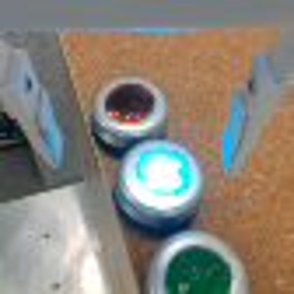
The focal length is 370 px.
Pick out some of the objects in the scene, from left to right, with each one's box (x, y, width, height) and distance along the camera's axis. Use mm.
silver button with red top: [91, 77, 77, 70], 310 mm
silver button with blue light: [116, 140, 87, 88], 266 mm
silver button with green top: [144, 231, 104, 63], 239 mm

